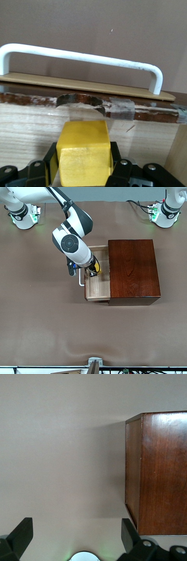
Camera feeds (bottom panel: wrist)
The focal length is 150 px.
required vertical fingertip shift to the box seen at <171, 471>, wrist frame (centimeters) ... up by 3
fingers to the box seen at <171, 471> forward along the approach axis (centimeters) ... 24
